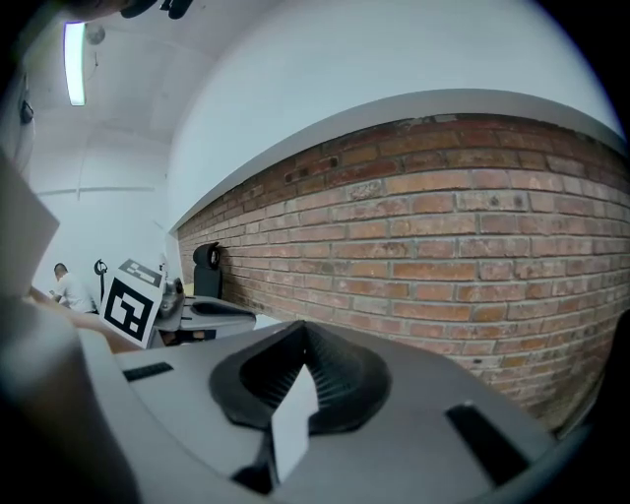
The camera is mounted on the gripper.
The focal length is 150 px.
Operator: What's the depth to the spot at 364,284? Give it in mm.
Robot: around 434 millimeters
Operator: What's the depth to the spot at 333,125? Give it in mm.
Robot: around 320 millimeters
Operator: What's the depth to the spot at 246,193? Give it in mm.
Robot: around 693 millimeters
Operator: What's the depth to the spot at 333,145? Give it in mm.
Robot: around 427 millimeters
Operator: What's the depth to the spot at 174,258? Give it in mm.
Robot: around 1728 millimeters
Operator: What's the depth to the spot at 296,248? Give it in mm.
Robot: around 559 millimeters
